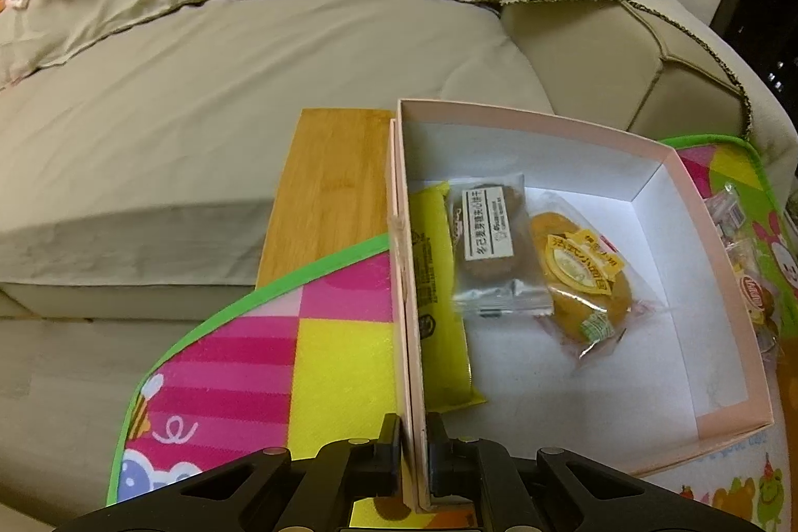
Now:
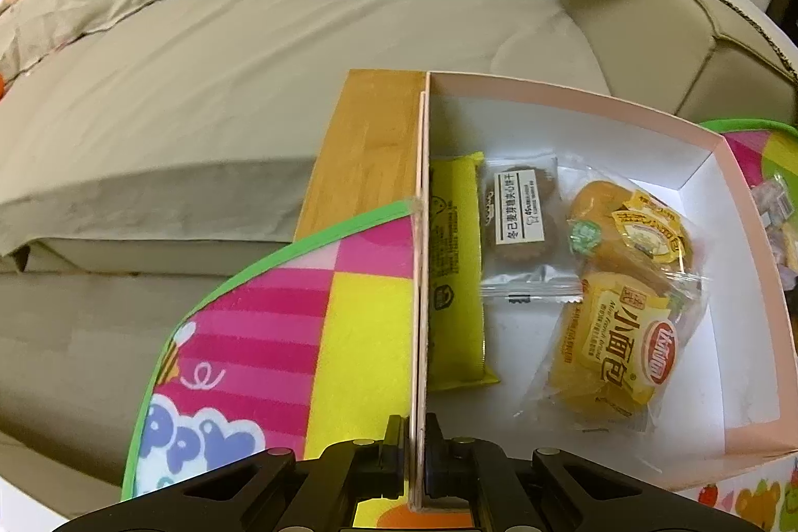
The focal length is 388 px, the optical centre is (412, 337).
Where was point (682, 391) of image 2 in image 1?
hidden
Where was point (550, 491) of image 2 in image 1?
on the gripper
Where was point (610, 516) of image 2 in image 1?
on the gripper
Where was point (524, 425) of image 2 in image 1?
hidden
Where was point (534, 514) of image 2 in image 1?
on the gripper
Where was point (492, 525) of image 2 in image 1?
on the gripper
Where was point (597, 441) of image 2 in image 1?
out of view
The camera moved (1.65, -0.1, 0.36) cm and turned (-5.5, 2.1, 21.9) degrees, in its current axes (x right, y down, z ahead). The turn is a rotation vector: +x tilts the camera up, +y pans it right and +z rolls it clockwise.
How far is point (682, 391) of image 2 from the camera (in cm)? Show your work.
Same point in image 1: hidden, so can't triangulate
Depth by eye: about 18.4 cm
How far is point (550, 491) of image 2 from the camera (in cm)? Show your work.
Same point in image 1: it moves with the camera, so can't triangulate
Depth by eye: about 7.9 cm
